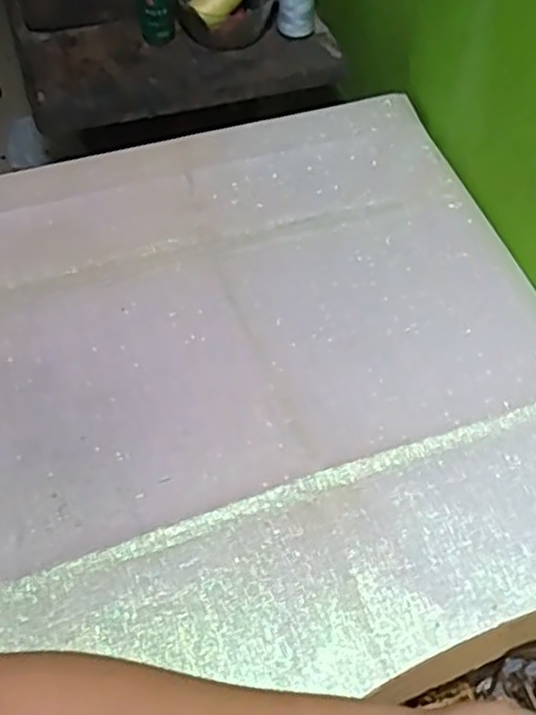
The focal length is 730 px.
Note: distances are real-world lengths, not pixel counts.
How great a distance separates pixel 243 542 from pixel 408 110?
544 mm

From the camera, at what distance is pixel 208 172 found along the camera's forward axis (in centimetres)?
79.7

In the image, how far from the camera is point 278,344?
2.238 ft

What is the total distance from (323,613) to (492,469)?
0.187m

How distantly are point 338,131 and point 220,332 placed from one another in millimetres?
310

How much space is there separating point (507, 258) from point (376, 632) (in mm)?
398

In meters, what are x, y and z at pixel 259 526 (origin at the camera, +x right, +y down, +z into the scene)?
(-0.006, 0.134, 0.589)

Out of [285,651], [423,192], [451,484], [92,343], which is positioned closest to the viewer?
[285,651]

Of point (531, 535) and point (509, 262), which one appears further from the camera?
point (509, 262)

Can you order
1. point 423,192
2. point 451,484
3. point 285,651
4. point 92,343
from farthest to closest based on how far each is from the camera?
point 423,192
point 92,343
point 451,484
point 285,651

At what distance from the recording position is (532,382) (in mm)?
660

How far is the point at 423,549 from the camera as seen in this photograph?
0.576 m

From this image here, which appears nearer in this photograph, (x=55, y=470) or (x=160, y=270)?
(x=55, y=470)

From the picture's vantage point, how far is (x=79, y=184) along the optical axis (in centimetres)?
78.9

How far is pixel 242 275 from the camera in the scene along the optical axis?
728 mm

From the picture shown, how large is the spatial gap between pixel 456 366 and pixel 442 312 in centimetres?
6.4

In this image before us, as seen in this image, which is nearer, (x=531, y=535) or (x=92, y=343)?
(x=531, y=535)

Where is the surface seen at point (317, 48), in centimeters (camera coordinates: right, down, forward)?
(6.4, -40.0, 93.6)

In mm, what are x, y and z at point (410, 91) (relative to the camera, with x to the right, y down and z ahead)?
(175, -328, 891)

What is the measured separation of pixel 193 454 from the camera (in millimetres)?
623

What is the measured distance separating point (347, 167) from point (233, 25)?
0.264 meters

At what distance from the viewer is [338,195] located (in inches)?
31.12

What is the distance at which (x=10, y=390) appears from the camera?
25.97 inches
